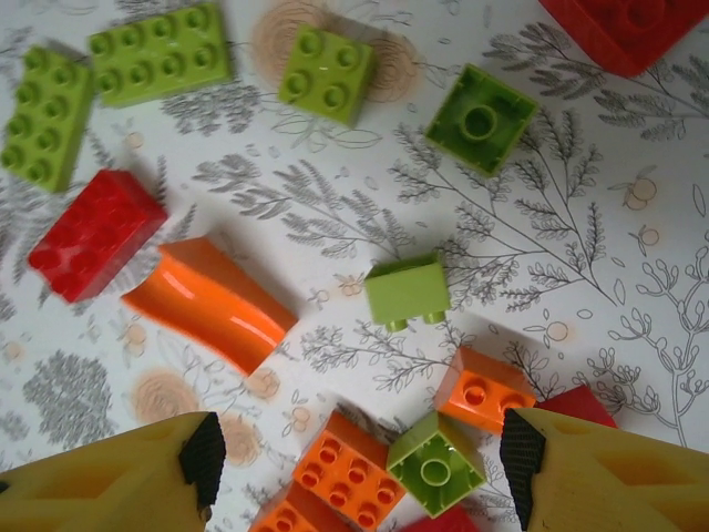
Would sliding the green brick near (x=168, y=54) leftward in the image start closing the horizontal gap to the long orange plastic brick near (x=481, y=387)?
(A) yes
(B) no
(B)
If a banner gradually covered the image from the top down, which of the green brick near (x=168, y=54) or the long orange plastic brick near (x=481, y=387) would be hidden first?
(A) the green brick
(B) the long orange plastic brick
(A)
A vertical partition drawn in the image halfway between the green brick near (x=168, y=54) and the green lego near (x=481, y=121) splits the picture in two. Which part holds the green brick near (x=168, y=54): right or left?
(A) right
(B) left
(B)
